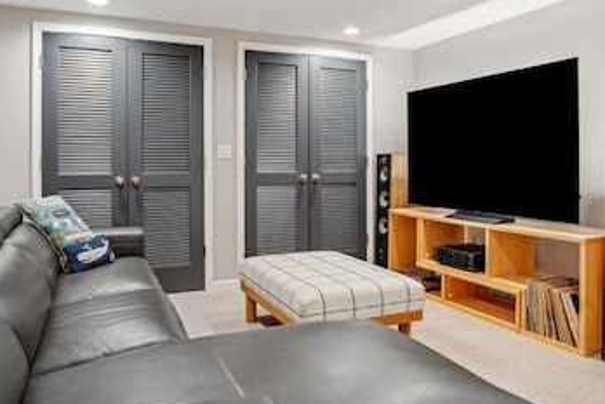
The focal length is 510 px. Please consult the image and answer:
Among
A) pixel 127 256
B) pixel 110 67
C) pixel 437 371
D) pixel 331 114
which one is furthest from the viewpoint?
pixel 331 114

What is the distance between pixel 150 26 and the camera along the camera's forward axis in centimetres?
414

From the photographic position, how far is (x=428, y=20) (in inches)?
158

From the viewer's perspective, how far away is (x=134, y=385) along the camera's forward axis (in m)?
1.39

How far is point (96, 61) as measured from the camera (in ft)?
13.1

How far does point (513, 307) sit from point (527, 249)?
1.49ft

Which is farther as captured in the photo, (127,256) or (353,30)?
(353,30)

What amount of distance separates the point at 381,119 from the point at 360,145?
36 centimetres

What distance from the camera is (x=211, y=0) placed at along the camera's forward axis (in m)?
3.59

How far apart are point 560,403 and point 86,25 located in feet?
13.1

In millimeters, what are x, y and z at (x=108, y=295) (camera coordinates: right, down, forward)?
(-870, 408, 2375)

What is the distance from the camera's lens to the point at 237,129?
4.48 m

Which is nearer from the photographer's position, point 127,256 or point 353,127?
point 127,256

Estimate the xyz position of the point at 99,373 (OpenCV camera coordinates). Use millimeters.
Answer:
(-568, 474, 1503)

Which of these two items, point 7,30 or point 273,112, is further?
point 273,112

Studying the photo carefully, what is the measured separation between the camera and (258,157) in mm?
4578

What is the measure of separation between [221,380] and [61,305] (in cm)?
120

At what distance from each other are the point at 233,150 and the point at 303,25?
123 cm

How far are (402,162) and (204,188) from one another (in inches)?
71.1

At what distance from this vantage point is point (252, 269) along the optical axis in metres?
3.32

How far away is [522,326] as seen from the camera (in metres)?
3.33

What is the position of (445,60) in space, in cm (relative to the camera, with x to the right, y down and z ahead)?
(135, -134, 469)

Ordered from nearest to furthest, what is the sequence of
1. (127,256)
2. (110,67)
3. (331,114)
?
(127,256)
(110,67)
(331,114)
